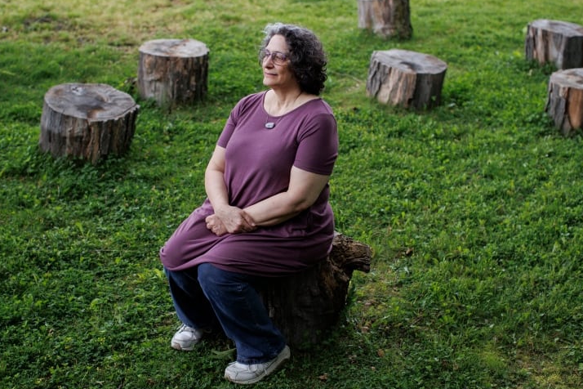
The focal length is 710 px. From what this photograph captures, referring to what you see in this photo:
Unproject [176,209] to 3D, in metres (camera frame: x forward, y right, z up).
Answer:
(6.11, -0.99, -0.13)

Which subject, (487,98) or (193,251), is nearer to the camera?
(193,251)

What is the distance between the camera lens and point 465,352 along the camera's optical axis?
4498 mm

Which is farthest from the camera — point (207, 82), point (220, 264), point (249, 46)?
point (249, 46)

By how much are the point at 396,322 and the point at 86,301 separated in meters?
2.14

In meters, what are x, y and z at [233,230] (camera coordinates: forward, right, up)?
(4.07, -0.34, -0.21)

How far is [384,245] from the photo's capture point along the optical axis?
5.69 m

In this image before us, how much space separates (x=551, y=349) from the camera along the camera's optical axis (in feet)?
15.1

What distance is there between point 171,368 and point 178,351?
0.54ft

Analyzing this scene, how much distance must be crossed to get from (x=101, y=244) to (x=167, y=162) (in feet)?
5.05

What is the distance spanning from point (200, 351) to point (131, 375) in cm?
44

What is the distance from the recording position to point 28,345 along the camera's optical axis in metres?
4.40

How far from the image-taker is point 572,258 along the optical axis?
5424 millimetres

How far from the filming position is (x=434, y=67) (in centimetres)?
824

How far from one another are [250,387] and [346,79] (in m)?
5.75

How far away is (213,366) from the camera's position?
4.31 m

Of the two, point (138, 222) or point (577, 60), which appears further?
point (577, 60)

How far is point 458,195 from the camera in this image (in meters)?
6.34

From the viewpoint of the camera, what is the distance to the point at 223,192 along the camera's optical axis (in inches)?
169

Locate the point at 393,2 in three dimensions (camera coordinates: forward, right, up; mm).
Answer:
(10459, 1521, 2842)

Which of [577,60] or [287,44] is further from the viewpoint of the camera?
[577,60]

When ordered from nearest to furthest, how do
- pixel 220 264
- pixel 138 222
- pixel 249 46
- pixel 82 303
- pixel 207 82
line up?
pixel 220 264 < pixel 82 303 < pixel 138 222 < pixel 207 82 < pixel 249 46

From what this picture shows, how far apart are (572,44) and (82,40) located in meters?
6.75
